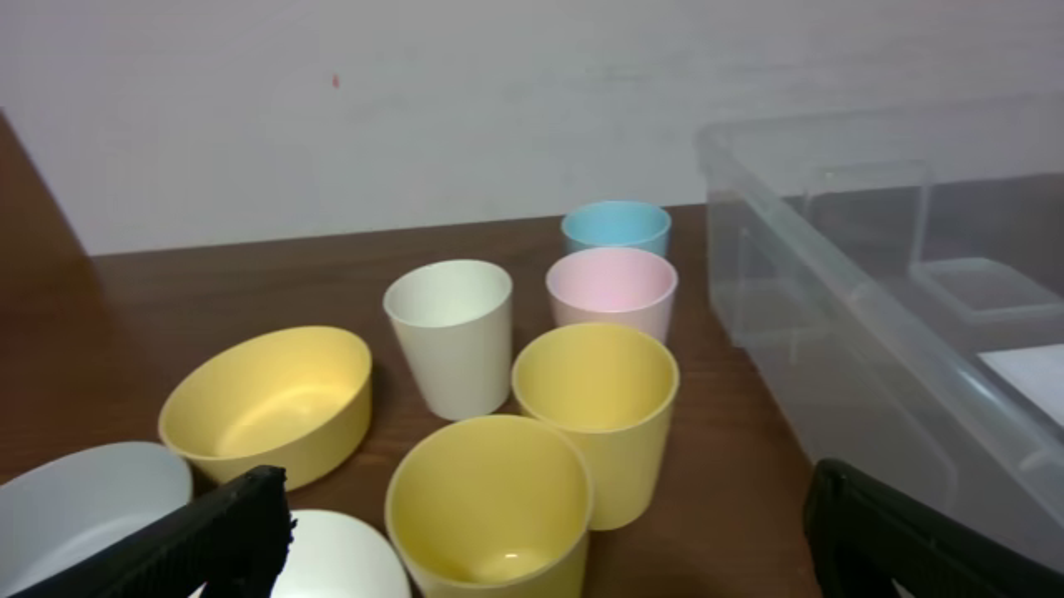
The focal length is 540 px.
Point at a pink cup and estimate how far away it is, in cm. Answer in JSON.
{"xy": [610, 283], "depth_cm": 35.6}
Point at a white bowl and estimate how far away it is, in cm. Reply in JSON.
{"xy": [341, 563], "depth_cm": 24.0}
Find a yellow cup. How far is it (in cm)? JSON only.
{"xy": [489, 489], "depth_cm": 24.3}
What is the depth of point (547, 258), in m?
0.53
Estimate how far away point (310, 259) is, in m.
0.58
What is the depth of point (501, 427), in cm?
23.1
